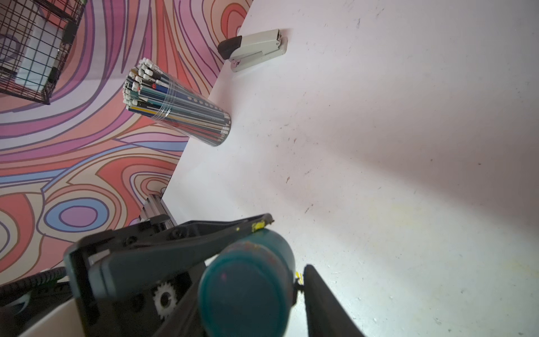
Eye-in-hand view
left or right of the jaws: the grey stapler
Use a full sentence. The grey stapler is positioned to the gripper's left.
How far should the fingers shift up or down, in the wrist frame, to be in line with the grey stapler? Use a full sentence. In the tool frame, the grey stapler's up/down displacement from the approach line is 118 millimetres up.
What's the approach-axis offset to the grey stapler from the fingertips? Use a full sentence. In the pointing direction, the distance still to close between the jaws and the grey stapler is 388 millimetres.
